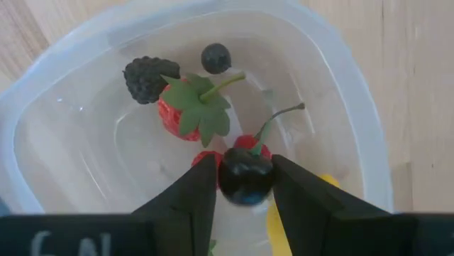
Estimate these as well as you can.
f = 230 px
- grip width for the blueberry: 1.5 centimeters
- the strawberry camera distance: 10.3 centimeters
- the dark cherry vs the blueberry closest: The dark cherry
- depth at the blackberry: 10.9 centimeters
